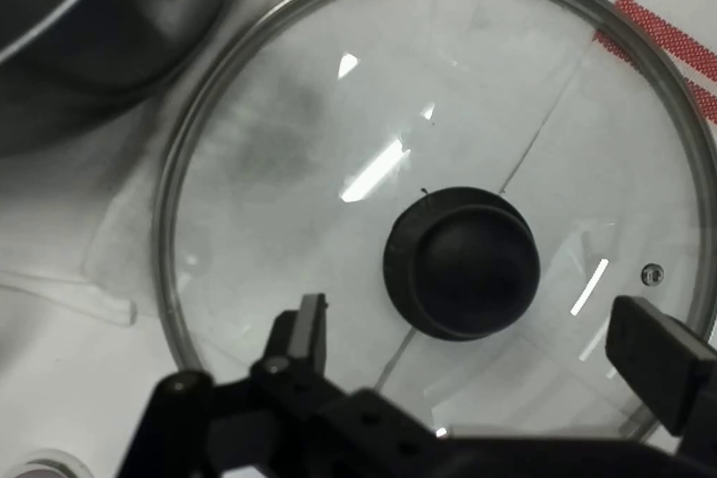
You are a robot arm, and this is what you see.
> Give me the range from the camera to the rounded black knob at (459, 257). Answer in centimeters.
19.0 cm
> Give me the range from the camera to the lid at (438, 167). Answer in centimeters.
23.4 cm
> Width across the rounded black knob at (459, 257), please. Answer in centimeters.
6.0 cm
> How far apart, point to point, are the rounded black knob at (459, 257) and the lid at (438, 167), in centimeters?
6.0 cm
